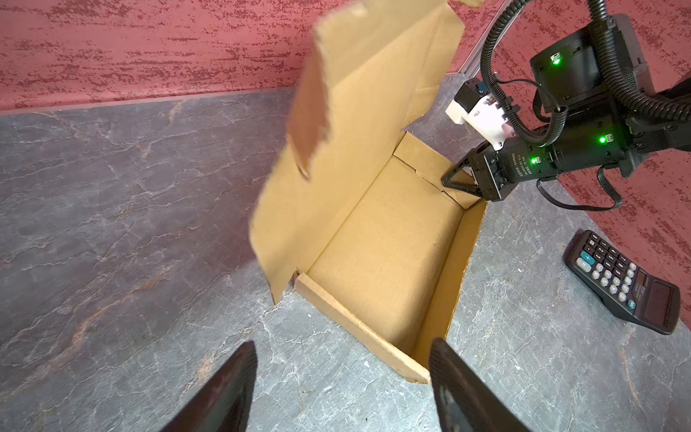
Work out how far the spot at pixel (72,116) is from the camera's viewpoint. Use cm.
31.2 centimeters, roughly.
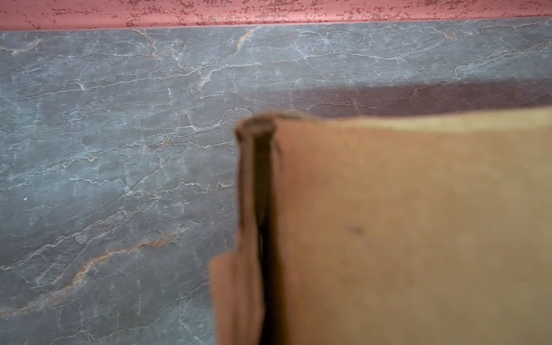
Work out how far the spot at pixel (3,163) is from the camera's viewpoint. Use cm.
19.8 centimeters, roughly.
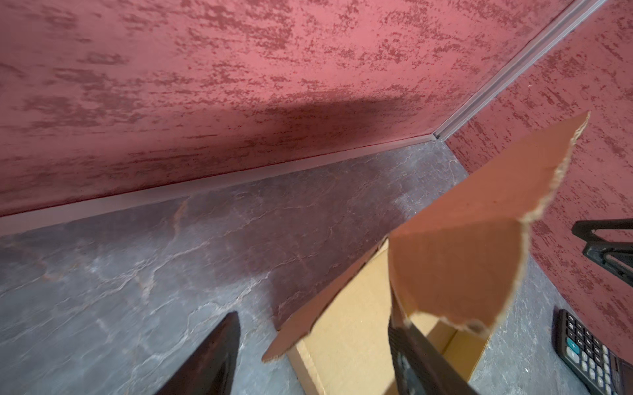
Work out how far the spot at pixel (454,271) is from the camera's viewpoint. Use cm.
6.9 centimeters, roughly.
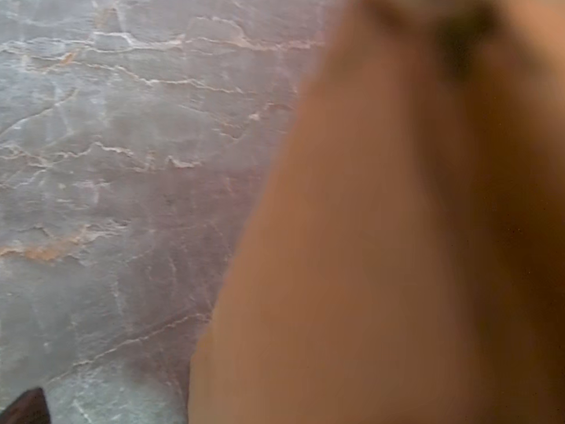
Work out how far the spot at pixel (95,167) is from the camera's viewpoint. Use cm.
16.6 centimeters, roughly.
